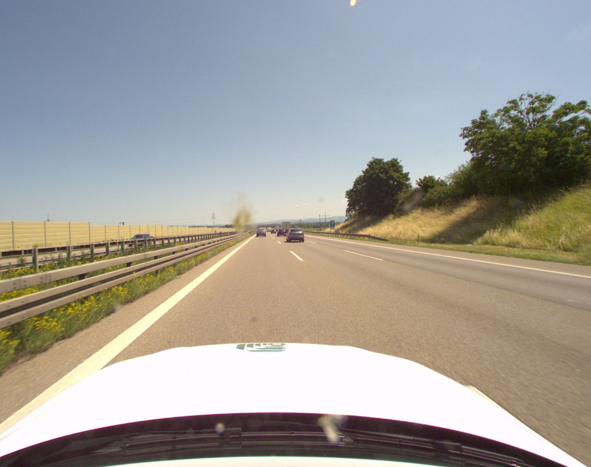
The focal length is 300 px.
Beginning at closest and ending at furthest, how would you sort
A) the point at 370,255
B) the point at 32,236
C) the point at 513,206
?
the point at 370,255, the point at 513,206, the point at 32,236

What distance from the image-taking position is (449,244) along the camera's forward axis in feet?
76.7

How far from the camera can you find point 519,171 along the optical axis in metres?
28.2

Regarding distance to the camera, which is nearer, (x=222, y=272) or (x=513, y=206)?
(x=222, y=272)

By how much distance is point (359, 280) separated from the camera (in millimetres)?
9172

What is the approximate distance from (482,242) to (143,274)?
947 inches

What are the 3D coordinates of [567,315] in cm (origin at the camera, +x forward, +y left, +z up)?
(576, -446, -134)

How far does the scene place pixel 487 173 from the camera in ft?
95.9

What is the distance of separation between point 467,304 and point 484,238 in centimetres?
2075

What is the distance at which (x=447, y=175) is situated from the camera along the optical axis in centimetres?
4201

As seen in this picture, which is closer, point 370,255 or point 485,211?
point 370,255

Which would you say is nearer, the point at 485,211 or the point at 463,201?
the point at 485,211

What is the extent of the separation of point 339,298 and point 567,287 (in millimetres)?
5703

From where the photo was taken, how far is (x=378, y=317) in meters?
5.38

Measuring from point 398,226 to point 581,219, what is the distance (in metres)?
23.7

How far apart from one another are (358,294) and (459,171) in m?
36.6

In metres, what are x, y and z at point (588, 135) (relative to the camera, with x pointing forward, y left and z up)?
(27.39, -23.02, 7.72)

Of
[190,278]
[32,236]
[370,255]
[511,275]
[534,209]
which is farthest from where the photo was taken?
[32,236]

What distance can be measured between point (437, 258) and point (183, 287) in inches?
478

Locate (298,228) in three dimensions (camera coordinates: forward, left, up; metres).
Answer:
(34.11, -0.11, 0.59)

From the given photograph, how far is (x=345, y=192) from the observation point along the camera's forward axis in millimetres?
68667

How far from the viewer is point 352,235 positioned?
155 ft

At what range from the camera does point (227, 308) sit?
5739 mm
